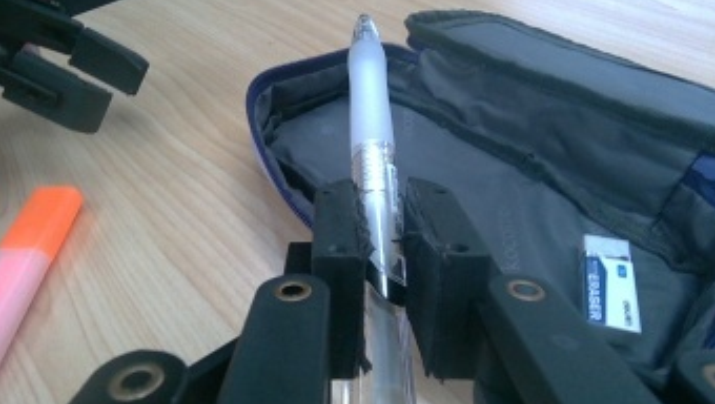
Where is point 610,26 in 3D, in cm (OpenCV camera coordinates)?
(19.0, -13.2, 34.3)

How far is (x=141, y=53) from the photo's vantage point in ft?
1.146

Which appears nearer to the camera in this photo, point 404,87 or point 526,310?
point 526,310

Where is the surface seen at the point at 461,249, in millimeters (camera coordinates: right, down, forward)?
(16, 7, 74)

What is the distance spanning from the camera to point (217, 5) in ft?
1.314

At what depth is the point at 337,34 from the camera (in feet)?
1.157

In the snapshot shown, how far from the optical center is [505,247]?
0.668 feet

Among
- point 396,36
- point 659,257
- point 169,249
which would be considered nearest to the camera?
point 659,257

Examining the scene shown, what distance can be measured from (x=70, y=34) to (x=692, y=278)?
0.329 m

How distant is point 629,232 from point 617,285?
1.59 inches

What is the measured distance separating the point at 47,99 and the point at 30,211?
0.191 feet

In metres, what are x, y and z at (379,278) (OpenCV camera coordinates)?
(0.004, 0.014, 0.086)

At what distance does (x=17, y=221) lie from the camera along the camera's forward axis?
214mm

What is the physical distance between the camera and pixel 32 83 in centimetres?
19.3

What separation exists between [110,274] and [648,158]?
0.817 feet

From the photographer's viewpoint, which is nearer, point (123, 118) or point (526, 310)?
point (526, 310)

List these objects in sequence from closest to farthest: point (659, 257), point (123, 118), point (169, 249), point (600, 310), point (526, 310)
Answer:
point (526, 310)
point (600, 310)
point (659, 257)
point (169, 249)
point (123, 118)

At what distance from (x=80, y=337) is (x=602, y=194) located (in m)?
0.242

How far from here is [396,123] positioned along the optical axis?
26.2 cm

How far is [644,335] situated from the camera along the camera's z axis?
0.565ft

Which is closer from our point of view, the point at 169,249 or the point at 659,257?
the point at 659,257

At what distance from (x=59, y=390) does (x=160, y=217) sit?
0.089m

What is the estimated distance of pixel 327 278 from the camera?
7.2 centimetres
